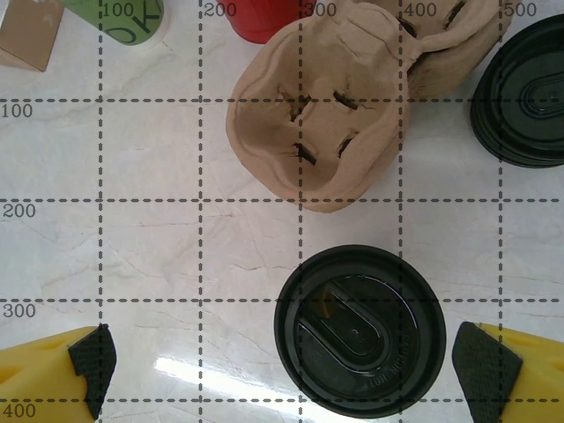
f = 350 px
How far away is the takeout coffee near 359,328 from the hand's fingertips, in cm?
9.3 cm

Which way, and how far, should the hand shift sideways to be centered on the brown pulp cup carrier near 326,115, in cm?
right: 3.3 cm

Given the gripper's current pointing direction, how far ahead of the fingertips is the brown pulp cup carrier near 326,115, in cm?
18.7 cm

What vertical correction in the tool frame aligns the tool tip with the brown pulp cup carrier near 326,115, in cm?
up: 2.6 cm

